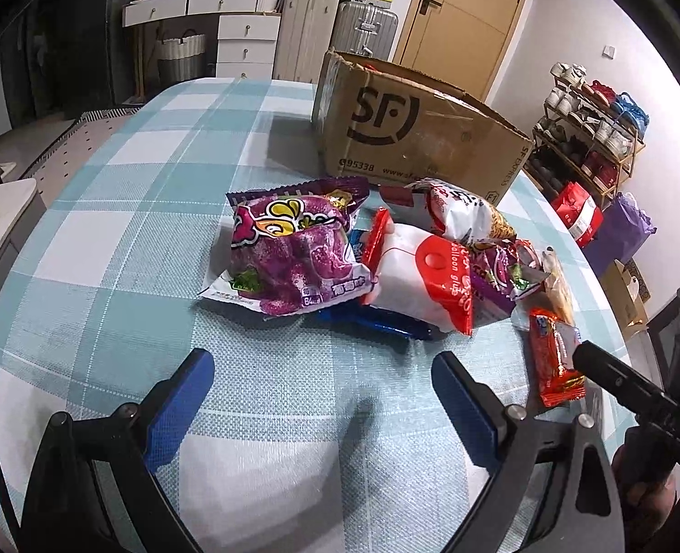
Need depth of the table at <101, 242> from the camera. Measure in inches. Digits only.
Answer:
5.9
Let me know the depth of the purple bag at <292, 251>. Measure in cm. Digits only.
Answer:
13.3
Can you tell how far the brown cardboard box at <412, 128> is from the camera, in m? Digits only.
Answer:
0.204
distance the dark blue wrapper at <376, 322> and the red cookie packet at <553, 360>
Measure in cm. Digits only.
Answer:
14.7
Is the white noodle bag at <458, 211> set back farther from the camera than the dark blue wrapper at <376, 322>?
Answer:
yes
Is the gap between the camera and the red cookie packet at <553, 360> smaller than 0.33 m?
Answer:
yes
